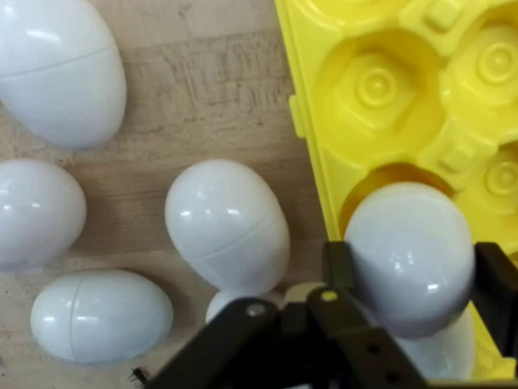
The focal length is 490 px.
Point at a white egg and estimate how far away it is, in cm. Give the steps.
Position in the image: (411, 232)
Edges: (392, 184), (435, 332)
Apparent size = √((435 − 392)² + (332 − 184)²) = 154 px
Real size ≈ 5.1 cm
Distance = focal length × real size ÷ apparent size = 490 × 5.1 ÷ 154 = 16.2 cm
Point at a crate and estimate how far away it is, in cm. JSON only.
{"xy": [454, 102], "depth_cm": 17.2}
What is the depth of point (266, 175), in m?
0.22
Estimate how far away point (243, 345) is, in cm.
10.5
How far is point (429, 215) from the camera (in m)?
0.16
